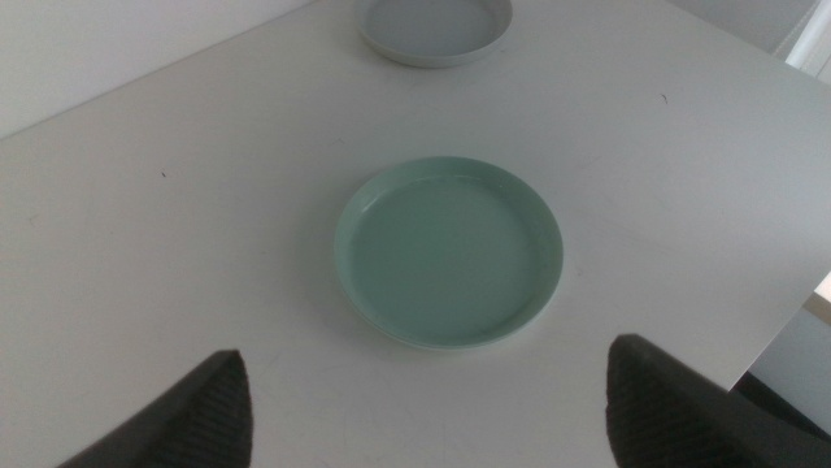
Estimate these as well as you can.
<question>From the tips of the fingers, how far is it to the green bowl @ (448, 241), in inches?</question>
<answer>Around 14.7 inches</answer>
